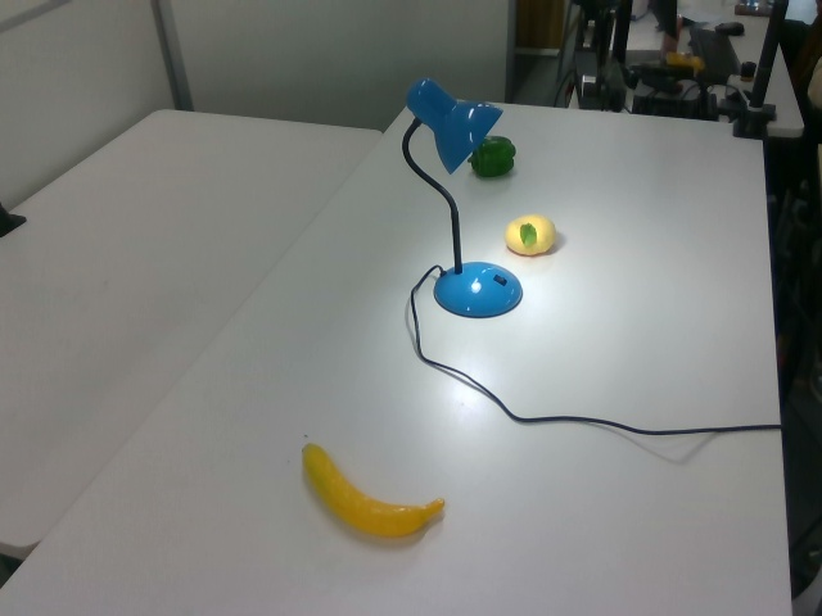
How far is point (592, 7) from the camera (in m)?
0.952
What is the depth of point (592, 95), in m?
1.040
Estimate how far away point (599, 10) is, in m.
0.953
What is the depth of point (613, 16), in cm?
99.6
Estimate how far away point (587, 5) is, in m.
0.954
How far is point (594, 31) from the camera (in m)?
0.969
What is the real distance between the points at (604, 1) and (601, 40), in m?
0.059
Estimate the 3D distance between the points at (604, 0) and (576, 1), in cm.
3.5
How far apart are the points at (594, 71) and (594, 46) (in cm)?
4.5
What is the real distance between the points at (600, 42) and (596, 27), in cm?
3.3
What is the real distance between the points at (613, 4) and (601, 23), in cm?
2.9
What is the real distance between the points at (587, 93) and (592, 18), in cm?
10.8
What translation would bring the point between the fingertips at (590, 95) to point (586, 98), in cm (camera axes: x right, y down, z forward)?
-0.7, 0.6, -0.8
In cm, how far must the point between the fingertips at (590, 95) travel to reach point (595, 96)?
1.6
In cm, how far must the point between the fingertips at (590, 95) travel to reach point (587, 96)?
1.9
